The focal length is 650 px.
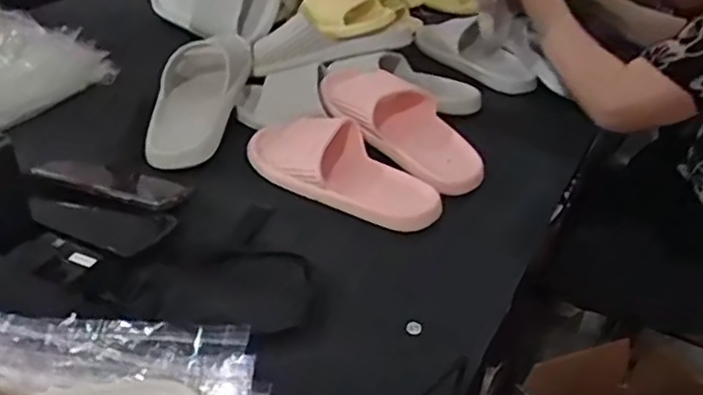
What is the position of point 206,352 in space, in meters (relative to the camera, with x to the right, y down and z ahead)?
(-0.117, 0.125, 0.528)

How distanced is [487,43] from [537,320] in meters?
0.911

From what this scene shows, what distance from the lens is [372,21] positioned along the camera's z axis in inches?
42.61

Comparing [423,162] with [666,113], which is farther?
[666,113]

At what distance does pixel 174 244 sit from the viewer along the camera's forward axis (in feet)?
2.128

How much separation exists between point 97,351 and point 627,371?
3.434 feet

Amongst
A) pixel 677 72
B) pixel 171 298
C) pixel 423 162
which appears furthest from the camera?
pixel 677 72

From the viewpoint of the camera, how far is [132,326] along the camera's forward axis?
21.23 inches

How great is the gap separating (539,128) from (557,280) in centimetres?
26.3

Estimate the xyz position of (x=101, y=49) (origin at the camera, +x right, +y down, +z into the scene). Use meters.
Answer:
(-0.381, -0.225, 0.996)

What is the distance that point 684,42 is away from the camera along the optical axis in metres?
0.901

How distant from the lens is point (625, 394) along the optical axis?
4.057 ft

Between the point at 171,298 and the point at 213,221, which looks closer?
the point at 171,298

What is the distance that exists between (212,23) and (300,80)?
26.6cm

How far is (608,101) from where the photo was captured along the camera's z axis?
892 mm

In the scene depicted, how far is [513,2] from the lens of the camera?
111.4 cm

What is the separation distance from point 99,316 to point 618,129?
0.761 metres

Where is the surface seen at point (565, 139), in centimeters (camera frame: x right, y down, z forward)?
(33.9, -9.2, 103.6)

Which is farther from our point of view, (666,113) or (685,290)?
(685,290)

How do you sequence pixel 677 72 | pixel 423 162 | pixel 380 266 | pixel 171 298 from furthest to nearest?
pixel 677 72 > pixel 423 162 > pixel 380 266 > pixel 171 298

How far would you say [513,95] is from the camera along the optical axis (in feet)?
3.473

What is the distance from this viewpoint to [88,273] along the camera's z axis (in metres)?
0.604

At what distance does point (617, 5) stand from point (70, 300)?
1.278m
